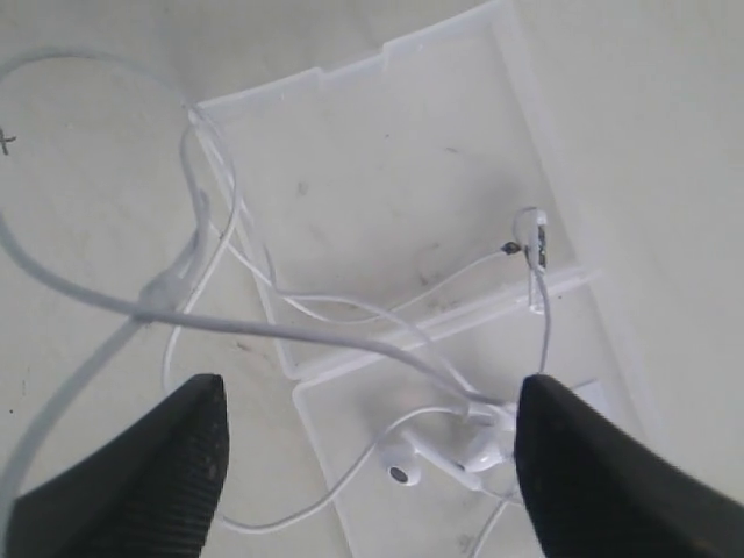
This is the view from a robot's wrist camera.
- if the hand moves 200 mm straight ahead, does it still fall short of the case @ (395, 152)
True or false?
- False
- How far are you from the plug @ (536, 233)? Measure from the fingertips. Use a full sentence.
- The gap from the gripper tips to the plug @ (536, 233) is around 114 mm.
- Lateral offset, tool tip to the case @ (395, 152)? Use a full sentence.
- I need to move sideways to line up with the case @ (395, 152), and the move is 9 mm to the right.
